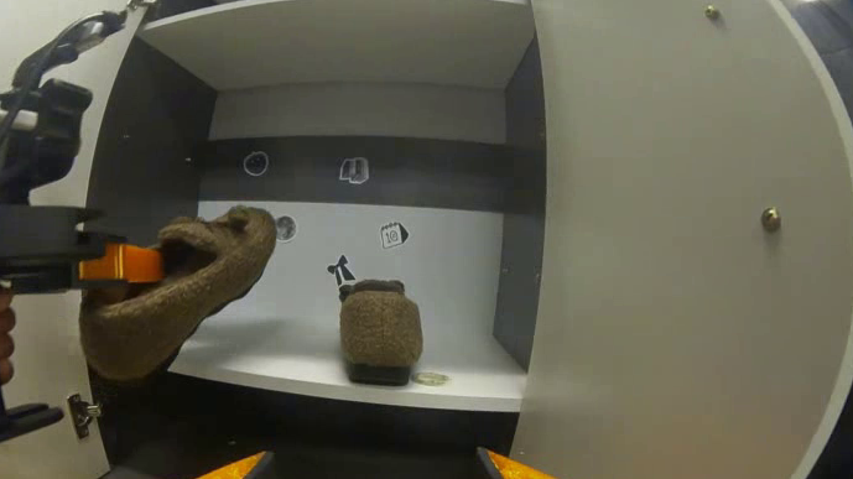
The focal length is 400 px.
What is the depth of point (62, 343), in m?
0.311
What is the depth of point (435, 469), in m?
0.472
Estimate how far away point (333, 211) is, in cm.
57.3
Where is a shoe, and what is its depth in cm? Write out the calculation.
Pixel: (383, 337)
Opposite edges: (341, 332), (421, 332)
Span in the image = 421 − 341 = 80 px
Real span ≈ 7.0 cm
Depth = focal length × real span / span in the image = 400 × 7.0 / 80 = 35.0 cm
